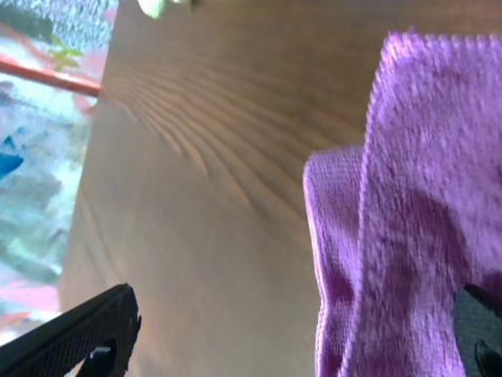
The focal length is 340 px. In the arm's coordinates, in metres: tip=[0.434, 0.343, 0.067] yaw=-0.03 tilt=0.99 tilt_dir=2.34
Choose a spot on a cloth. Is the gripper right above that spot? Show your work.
Cloth: at (476, 198)
Spot straight below the gripper: (387, 297)
Offset right in the image: about 0.031 m
Offset up in the image: about 0.035 m
Image right, in the arm's axes = (cos(yaw), sin(yaw)) = (cos(-0.03), sin(-0.03)) = (1.000, -0.030)
Image up, in the arm's axes = (-sin(yaw), cos(yaw)) = (0.030, 1.000)
Move = offset right * image right + offset up * image up = 0.031 * (1.000, -0.030) + 0.035 * (0.030, 1.000) = (0.032, 0.034) m
New position = tip + move = (0.434, 0.343) + (0.032, 0.034) = (0.466, 0.377) m
Length of the move = sqrt(0.032^2 + 0.034^2) = 0.047 m
Lined up (within 0.02 m)? 0.047 >= 0.02, so no
